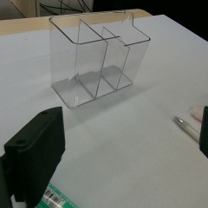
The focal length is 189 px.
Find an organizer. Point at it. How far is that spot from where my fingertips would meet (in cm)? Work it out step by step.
Where the fingertips would meet: at (133, 116), depth ≈ 11.4 cm
Organizer: at (99, 59), depth ≈ 22.2 cm
Forward = object depth − fingertip depth = 22.2 − 11.4 = 10.8 cm
Right of the fingertips ≈ -3.2 cm
Down from the fingertips ≈ -6.0 cm
Total distance = √(forward² + right² + down²) = √(10.8² + (-3.2)² + (-6.0)²) = 12.8 cm
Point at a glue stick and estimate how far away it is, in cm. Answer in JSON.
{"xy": [57, 199], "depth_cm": 15.7}
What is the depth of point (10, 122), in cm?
22.2
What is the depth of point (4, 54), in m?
0.304
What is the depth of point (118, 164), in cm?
21.8
